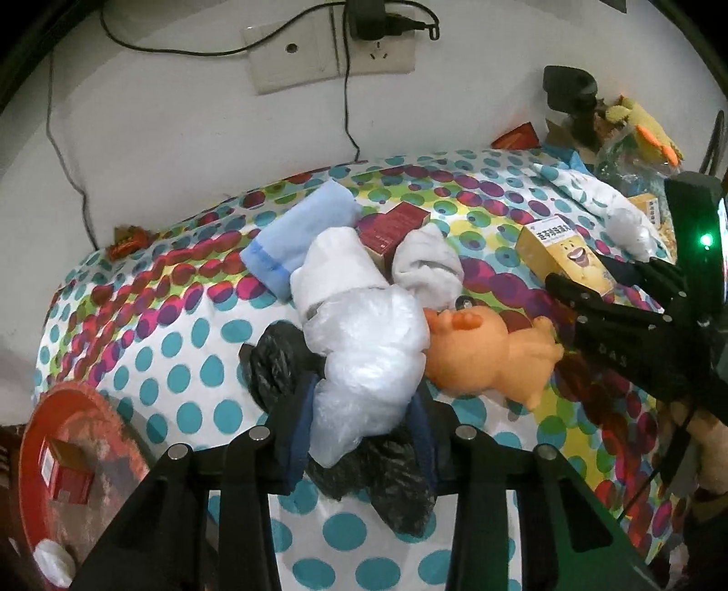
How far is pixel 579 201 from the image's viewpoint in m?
0.25

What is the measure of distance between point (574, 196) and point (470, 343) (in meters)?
0.29

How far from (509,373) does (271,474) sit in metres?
0.12

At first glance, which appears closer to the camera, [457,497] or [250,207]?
[457,497]

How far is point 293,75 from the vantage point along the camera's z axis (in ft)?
0.66

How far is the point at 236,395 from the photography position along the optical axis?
16.9 centimetres

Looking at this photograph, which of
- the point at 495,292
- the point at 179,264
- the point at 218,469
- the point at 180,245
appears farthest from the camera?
the point at 180,245

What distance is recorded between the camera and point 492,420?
0.488 feet

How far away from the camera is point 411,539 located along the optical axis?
0.12 m

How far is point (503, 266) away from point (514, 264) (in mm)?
12

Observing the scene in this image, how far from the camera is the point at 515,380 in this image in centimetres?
12.5

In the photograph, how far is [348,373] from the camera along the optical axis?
0.324 ft

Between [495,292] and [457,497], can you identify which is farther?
[495,292]

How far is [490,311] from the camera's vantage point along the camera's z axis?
0.14 meters

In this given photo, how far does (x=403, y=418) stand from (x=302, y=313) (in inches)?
3.41

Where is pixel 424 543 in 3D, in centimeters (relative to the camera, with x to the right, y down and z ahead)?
(3.4, 13.1, 11.2)

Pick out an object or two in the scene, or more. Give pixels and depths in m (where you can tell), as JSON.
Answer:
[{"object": "dark red box", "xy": [394, 225], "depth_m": 0.203}, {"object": "black plastic bag", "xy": [278, 364], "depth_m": 0.141}, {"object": "orange toy", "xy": [487, 359], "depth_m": 0.127}, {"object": "clear plastic bag", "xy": [369, 359]}, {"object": "red tray", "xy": [113, 485]}, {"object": "blue cloth", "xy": [300, 232], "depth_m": 0.199}]

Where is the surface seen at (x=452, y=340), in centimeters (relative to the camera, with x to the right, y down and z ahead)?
(4.4, 1.5, 13.2)
